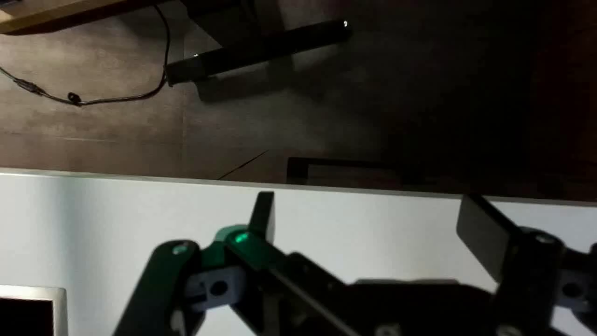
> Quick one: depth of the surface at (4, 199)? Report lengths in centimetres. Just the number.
44.8
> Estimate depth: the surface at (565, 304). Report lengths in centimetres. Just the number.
11.2
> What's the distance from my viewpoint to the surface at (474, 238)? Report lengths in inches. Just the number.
5.8
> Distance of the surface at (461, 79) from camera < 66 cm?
no
